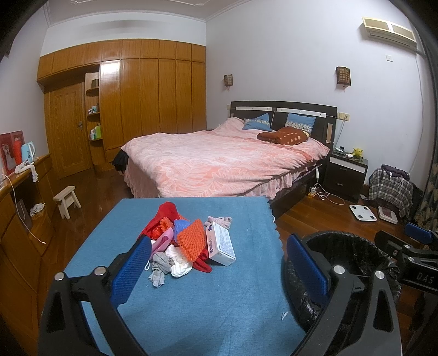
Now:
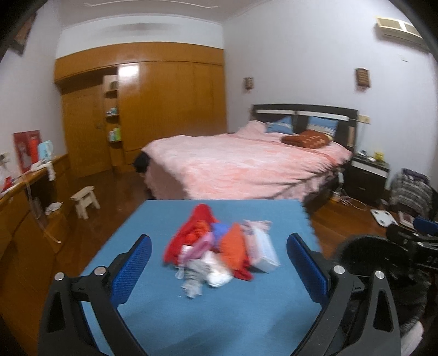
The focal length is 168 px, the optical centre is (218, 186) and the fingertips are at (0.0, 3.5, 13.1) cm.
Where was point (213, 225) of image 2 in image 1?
[175, 221]
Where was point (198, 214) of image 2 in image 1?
[163, 212]
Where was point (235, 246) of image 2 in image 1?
[194, 240]
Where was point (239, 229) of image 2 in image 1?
[199, 225]
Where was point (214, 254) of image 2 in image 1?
[175, 247]
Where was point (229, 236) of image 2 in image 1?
[188, 231]
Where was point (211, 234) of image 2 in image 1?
[171, 230]
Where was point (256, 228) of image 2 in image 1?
[217, 224]
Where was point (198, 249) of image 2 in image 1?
[160, 243]
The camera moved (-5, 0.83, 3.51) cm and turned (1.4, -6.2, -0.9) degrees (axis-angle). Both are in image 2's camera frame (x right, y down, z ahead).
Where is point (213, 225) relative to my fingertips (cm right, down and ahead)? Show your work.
Match in image 1: (175, 221)
Lens distortion: too large to triangulate
Depth ≈ 34.8 cm
Right of the camera ≈ -1.2 cm
Down from the camera ≈ 8.1 cm
From the fingertips = (right, down, depth) − fingertips = (-1.2, 8.1, 34.8) − (0.0, 3.5, 13.1) = (-1.2, 4.6, 21.7) cm
Between the fingers? no
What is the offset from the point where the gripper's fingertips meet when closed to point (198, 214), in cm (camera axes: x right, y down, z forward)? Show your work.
Match in image 1: (163, 212)
Lens distortion: too large to triangulate
Depth ≈ 36.6 cm
Right of the camera ≈ -4.5 cm
Down from the camera ≈ 6.2 cm
From the fingertips = (right, down, depth) − fingertips = (-4.5, 6.2, 36.6) − (0.0, 3.5, 13.1) = (-4.5, 2.7, 23.5) cm
Between the fingers? no
